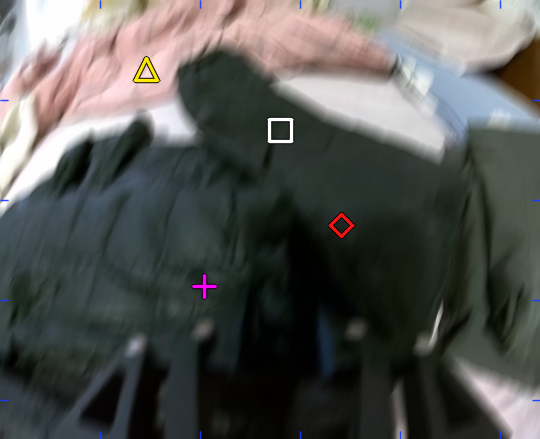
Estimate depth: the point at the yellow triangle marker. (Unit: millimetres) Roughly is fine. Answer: 330 mm.
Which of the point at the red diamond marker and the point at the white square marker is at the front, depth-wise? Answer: The point at the red diamond marker.
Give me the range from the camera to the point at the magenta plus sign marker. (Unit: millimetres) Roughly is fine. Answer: 128 mm.
